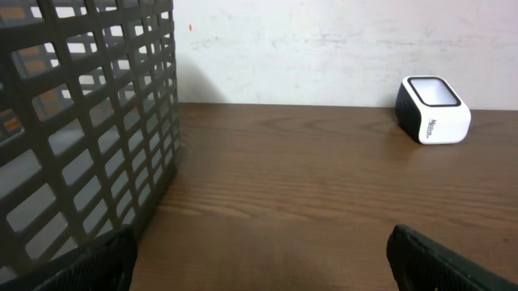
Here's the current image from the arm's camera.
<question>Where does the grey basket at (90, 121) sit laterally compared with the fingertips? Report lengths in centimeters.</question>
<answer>left: 11.4</answer>
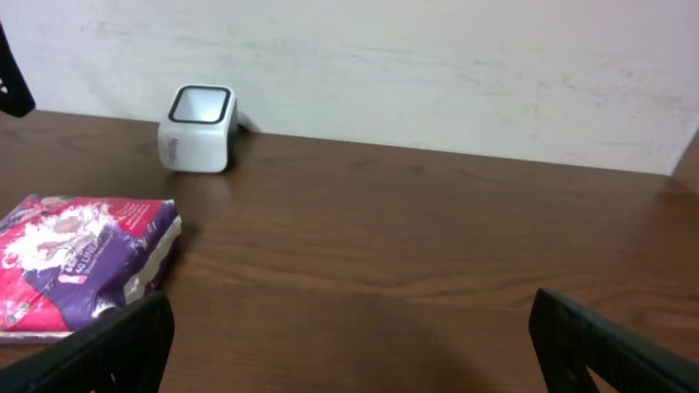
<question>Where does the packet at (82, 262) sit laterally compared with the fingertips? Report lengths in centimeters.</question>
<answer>left: 18.2</answer>
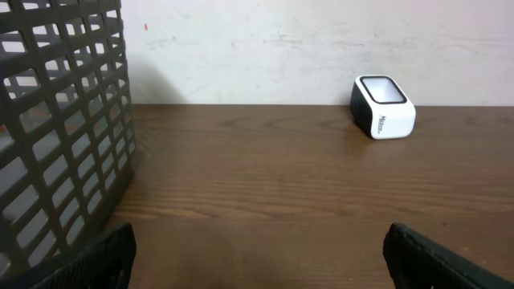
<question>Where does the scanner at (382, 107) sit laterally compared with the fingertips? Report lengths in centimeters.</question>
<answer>right: 22.0</answer>
